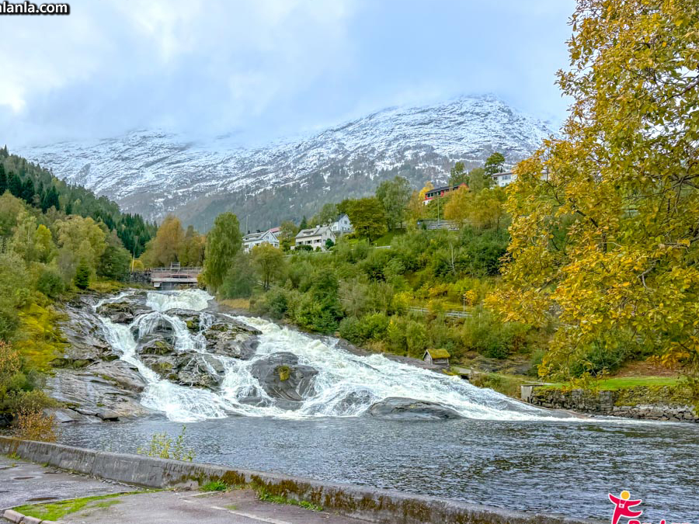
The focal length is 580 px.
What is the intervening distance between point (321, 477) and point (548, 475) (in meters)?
7.10

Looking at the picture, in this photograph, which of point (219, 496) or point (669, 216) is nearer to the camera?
point (669, 216)

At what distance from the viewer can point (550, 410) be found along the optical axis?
3700cm

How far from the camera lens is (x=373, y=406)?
1410 inches

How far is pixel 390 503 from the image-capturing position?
8.13 meters

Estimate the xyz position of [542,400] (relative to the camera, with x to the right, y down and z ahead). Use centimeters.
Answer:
(1401, 1011, 4219)

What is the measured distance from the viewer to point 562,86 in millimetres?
8963

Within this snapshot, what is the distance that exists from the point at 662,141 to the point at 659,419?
3450cm

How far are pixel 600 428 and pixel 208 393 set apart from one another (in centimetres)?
2415

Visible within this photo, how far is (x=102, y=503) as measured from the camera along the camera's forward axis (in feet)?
30.3

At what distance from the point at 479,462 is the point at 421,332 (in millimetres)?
36789

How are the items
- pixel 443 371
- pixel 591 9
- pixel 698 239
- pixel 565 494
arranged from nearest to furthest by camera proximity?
pixel 698 239, pixel 591 9, pixel 565 494, pixel 443 371

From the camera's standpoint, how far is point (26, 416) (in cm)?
2708

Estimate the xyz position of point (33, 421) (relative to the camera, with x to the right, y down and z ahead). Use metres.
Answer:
(-12.85, 6.46, 22.94)

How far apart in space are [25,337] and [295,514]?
38381 millimetres

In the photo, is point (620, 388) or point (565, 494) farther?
point (620, 388)

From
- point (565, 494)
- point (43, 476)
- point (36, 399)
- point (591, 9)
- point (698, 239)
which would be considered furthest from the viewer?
point (36, 399)

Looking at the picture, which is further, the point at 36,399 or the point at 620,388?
the point at 620,388

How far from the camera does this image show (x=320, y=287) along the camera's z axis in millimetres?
69033

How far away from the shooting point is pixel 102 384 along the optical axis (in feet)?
123

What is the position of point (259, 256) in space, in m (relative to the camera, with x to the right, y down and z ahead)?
(-11.98, -0.72, 76.37)

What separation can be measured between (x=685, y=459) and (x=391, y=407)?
55.1ft

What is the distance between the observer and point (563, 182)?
8614 millimetres
